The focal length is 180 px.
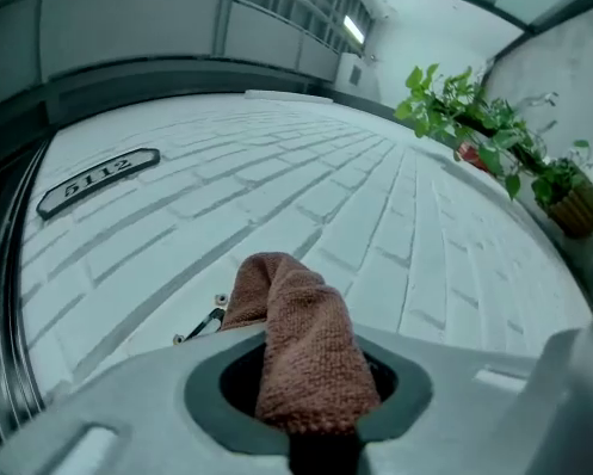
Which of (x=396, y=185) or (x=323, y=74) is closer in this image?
(x=396, y=185)

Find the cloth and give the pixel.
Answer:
(304,339)

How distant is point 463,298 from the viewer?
18.0 centimetres

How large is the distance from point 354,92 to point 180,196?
3873 mm

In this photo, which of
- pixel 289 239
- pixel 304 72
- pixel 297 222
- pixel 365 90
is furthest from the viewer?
pixel 365 90

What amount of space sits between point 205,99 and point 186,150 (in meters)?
1.15

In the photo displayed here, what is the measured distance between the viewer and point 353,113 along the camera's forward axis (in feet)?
5.39

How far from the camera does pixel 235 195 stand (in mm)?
256

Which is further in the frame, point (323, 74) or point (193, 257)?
point (323, 74)

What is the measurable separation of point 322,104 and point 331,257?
2371 mm

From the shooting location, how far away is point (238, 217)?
0.731ft

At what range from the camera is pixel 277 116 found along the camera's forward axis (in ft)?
2.52

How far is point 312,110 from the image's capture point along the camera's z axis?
3.817 feet

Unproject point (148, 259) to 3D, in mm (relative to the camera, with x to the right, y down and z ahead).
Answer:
(-153, 23, 157)

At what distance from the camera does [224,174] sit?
0.964 feet

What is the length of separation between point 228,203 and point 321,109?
1.61 meters

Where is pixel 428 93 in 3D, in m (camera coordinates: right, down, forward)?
(0.781, -0.872, 0.743)

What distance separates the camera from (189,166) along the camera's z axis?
30.0 centimetres
